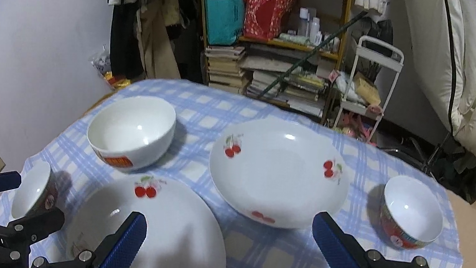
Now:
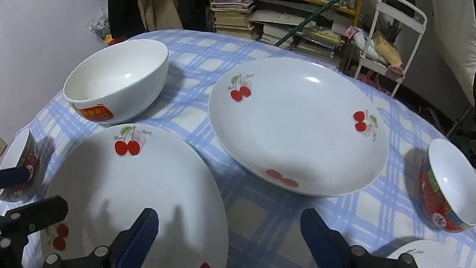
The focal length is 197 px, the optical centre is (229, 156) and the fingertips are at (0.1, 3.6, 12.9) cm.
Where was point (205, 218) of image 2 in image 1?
[208, 245]
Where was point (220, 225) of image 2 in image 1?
[219, 250]
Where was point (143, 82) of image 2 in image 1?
[159, 141]
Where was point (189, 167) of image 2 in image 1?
[196, 208]
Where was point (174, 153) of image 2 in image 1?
[183, 198]
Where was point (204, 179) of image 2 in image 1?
[207, 217]
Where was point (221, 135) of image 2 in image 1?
[218, 184]
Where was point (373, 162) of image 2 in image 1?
[336, 201]
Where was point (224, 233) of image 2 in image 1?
[222, 255]
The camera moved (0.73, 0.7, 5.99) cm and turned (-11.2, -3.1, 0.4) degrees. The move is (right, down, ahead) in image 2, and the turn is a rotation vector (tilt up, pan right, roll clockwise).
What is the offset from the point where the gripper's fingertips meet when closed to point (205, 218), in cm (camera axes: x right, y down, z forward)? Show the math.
Match in image 1: (208, 245)
Lens distortion: too large to triangulate
Depth ≈ 13.7 cm
Right of the camera ≈ -1.8 cm
Down from the camera ≈ 4.5 cm
Offset = (right, down, depth) - fingertips = (-1.8, 4.5, 13.7) - (0.1, 3.6, 12.9) = (-1.9, 0.9, 0.8) cm
Would the fingertips close on that exact spot? maybe
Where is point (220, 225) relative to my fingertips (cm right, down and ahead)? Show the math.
Match in image 1: (219, 250)
Lens distortion: too large to triangulate
Depth ≈ 12.1 cm
Right of the camera ≈ -0.6 cm
Down from the camera ≈ 4.4 cm
Offset = (right, down, depth) - fingertips = (-0.6, 4.4, 12.1) - (0.1, 3.6, 12.9) = (-0.7, 0.8, -0.8) cm
Would the fingertips close on that exact spot? yes
